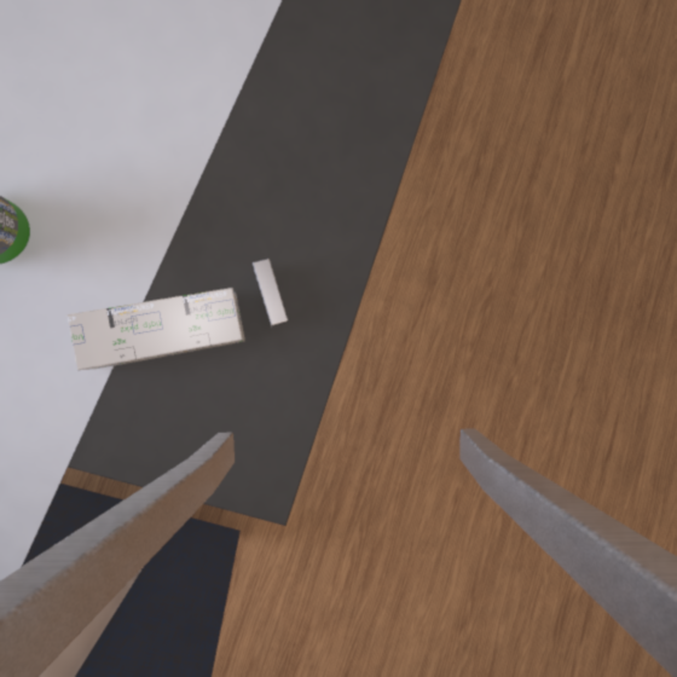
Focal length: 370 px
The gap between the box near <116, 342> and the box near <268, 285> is 0.9 inches.
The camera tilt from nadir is 10°.
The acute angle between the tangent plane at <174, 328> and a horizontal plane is 0°.
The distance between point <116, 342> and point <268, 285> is 5.0 inches.
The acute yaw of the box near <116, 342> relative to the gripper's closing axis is 10°.
